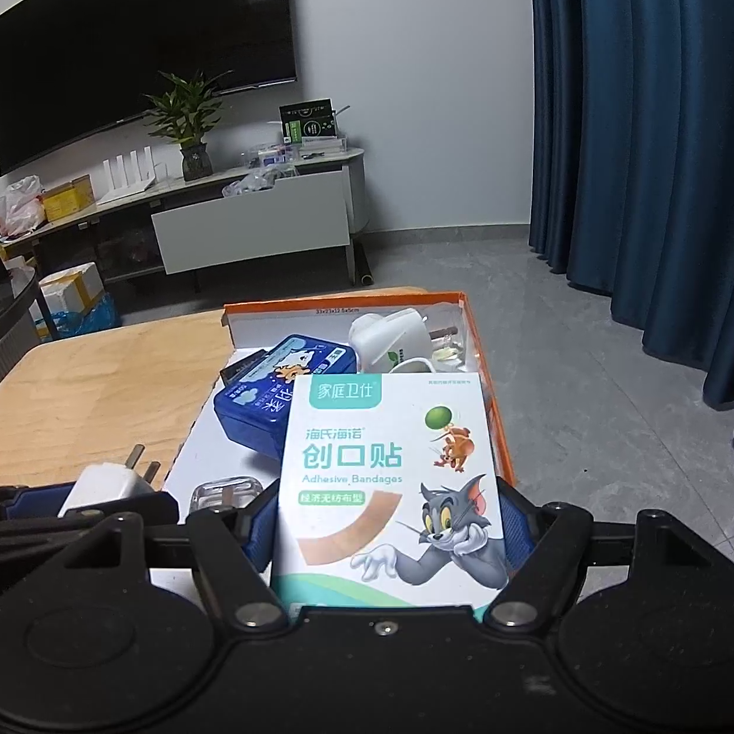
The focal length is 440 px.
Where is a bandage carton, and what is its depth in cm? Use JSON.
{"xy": [383, 474], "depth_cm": 12.5}
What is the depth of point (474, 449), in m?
0.130
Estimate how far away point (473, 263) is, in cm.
160.2
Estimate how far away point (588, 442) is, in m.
0.829
